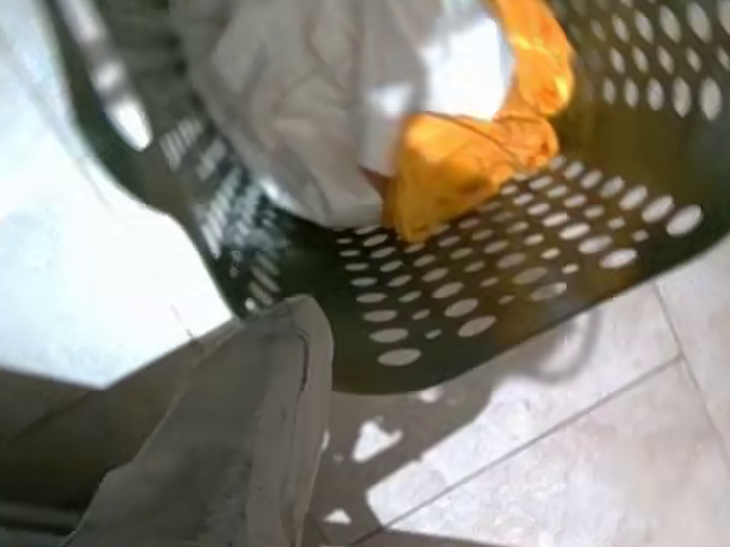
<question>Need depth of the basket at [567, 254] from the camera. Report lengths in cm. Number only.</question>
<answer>49.2</answer>
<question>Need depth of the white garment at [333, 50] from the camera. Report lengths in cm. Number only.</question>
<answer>54.9</answer>
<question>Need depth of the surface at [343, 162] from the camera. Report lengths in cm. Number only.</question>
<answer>55.3</answer>
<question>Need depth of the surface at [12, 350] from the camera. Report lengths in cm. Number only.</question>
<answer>70.4</answer>
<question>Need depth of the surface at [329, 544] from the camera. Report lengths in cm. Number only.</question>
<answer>75.9</answer>
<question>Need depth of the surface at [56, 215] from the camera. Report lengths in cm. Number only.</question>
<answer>69.2</answer>
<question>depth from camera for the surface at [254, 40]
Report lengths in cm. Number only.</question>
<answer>56.6</answer>
